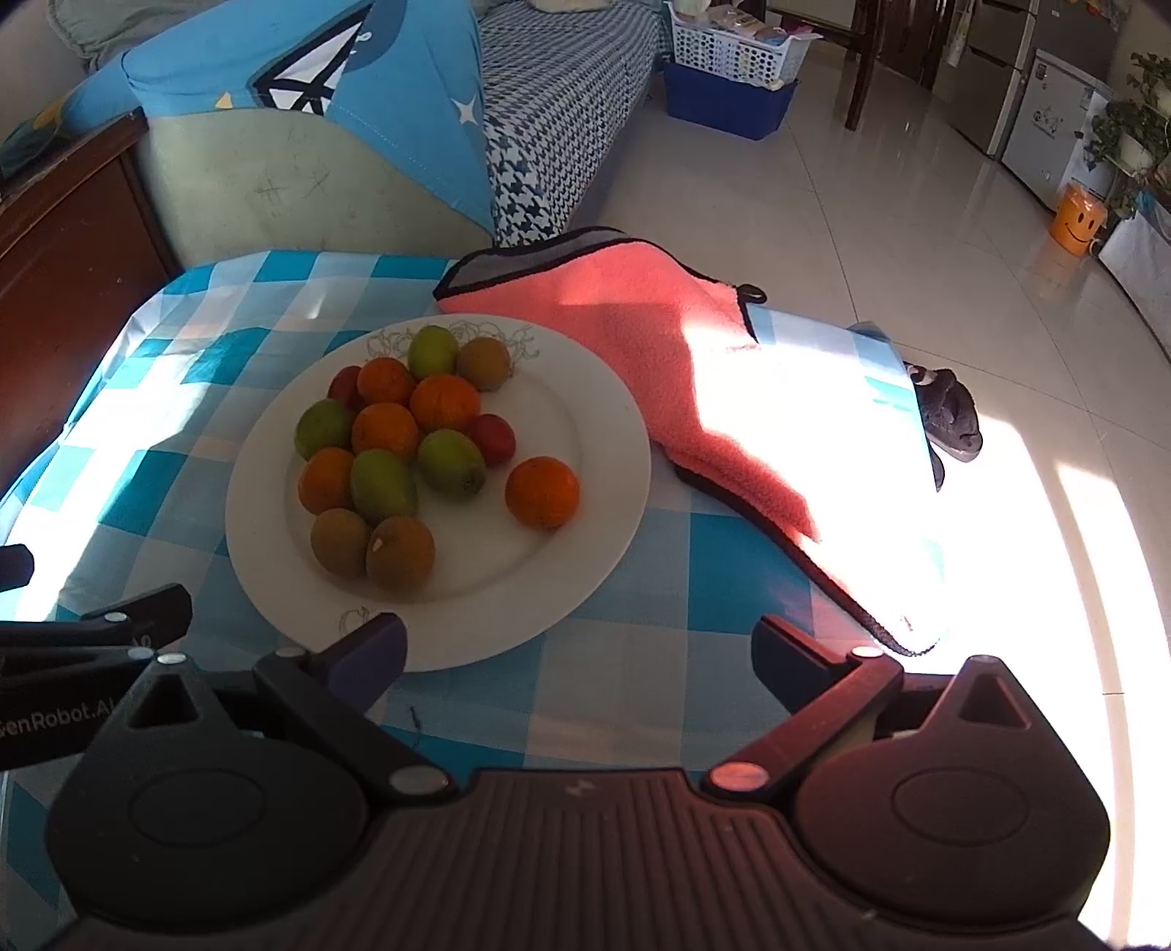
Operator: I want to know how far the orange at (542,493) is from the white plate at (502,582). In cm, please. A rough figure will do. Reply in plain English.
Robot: distance from the orange at (542,493) to the white plate at (502,582) is roughly 4 cm
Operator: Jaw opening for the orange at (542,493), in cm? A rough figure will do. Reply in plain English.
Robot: The width across the orange at (542,493) works out to 3 cm.
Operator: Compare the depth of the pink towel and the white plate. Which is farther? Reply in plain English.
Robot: Of the pair the pink towel and the white plate, the one farther out is the pink towel.
